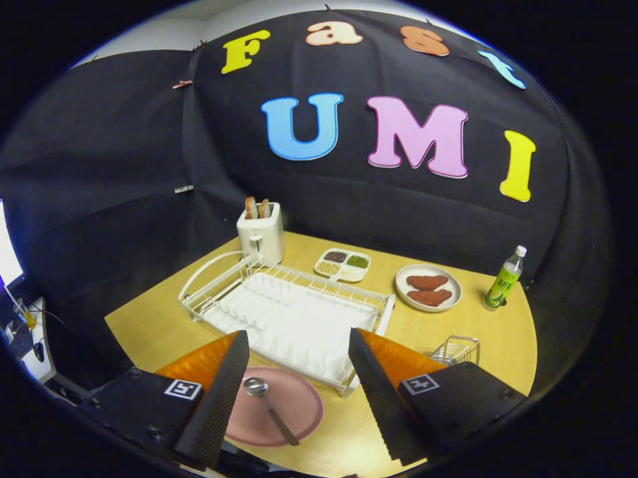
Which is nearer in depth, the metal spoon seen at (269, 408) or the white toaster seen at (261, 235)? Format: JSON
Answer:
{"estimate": "metal spoon"}
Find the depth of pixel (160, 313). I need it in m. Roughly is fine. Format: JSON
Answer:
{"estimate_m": 0.41}
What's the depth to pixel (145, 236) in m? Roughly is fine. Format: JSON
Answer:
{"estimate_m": 0.73}
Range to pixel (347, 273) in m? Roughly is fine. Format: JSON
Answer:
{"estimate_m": 0.60}
